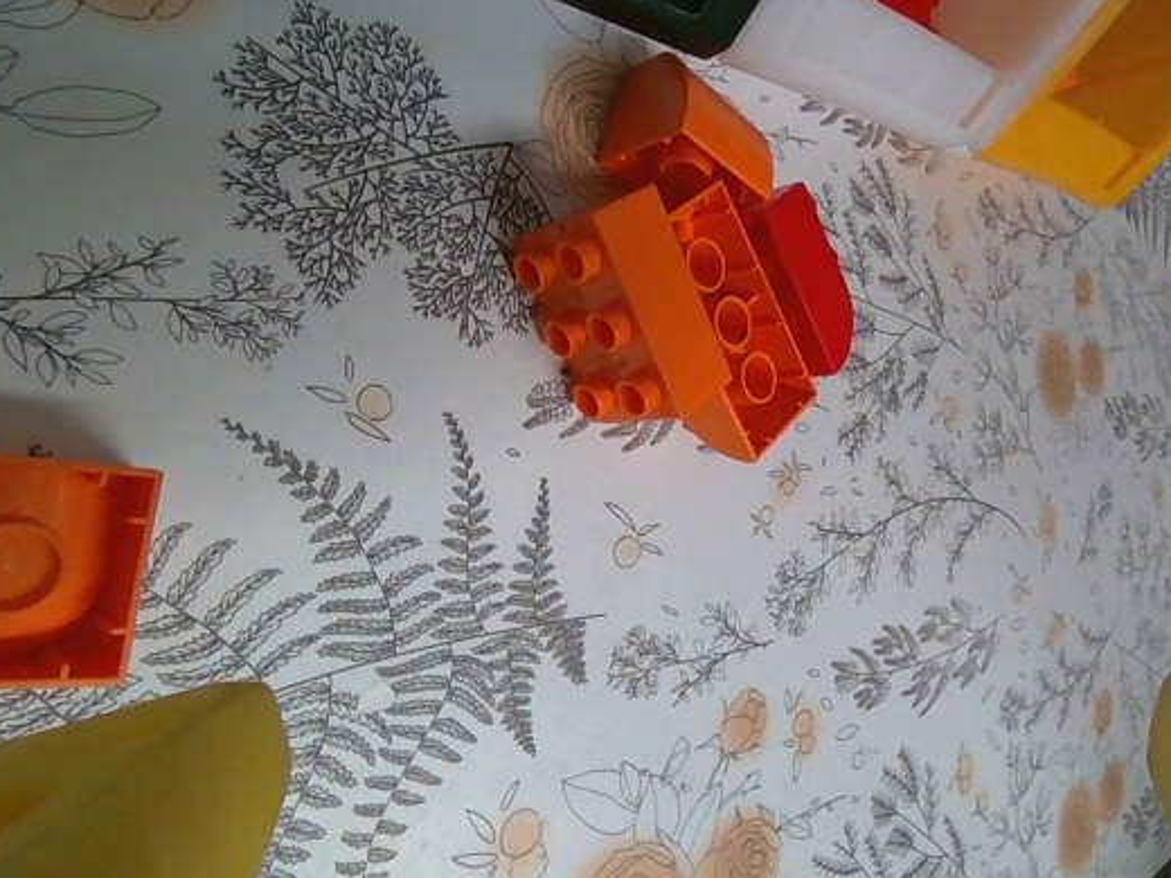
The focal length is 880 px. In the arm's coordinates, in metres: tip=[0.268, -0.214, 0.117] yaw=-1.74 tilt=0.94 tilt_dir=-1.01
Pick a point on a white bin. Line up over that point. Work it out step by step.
White bin: pixel (987, 12)
Where the gripper would land: (328, 627)
Gap right in the picture ≈ 0.183 m
Gap up in the picture ≈ 0.176 m
Picture right, in the arm's axes = (cos(yaw), sin(yaw)) = (cos(-1.74), sin(-1.74)) = (-0.168, -0.986)
Picture up, in the arm's axes = (-sin(yaw), cos(yaw)) = (0.986, -0.168)
Move = gap right · picture right + gap up · picture up = 0.183 · (-0.168, -0.986) + 0.176 · (0.986, -0.168) = (0.143, -0.210) m
Target = tip + move = (0.268, -0.214) + (0.143, -0.210) = (0.411, -0.424) m
Length of the move = √(0.143² + (-0.210)²) = 0.254 m
Lined up before moving (within 0.02 m)? 0.254 ≥ 0.02, so no
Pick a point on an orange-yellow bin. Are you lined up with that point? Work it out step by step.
Orange-yellow bin: pixel (1122, 79)
Where the gripper would land: (328, 627)
Gap right in the picture ≈ 0.304 m
Gap up in the picture ≈ 0.196 m
Picture right, in the arm's axes = (cos(yaw), sin(yaw)) = (cos(-1.74), sin(-1.74)) = (-0.168, -0.986)
Picture up, in the arm's axes = (-sin(yaw), cos(yaw)) = (0.986, -0.168)
Move = gap right · picture right + gap up · picture up = 0.304 · (-0.168, -0.986) + 0.196 · (0.986, -0.168) = (0.142, -0.333) m
Target = tip + move = (0.268, -0.214) + (0.142, -0.333) = (0.410, -0.547) m
Length of the move = √(0.142² + (-0.333)²) = 0.362 m
Lined up (within 0.02 m)? 0.362 ≥ 0.02, so no
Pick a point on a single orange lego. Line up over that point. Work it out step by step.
Single orange lego: pixel (52, 563)
Where the gripper would land: (328, 627)
Gap right in the picture ≈ -0.046 m
Gap up in the picture ≈ 0.015 m
Picture right, in the arm's axes = (cos(yaw), sin(yaw)) = (cos(-1.74), sin(-1.74)) = (-0.168, -0.986)
Picture up, in the arm's axes = (-sin(yaw), cos(yaw)) = (0.986, -0.168)
Move = gap right · picture right + gap up · picture up = -0.046 · (-0.168, -0.986) + 0.015 · (0.986, -0.168) = (0.023, 0.043) m
Target = tip + move = (0.268, -0.214) + (0.023, 0.043) = (0.291, -0.171) m
Length of the move = √(0.023² + 0.043²) = 0.049 m
Lined up before moving (within 0.02 m)? 0.049 ≥ 0.02, so no
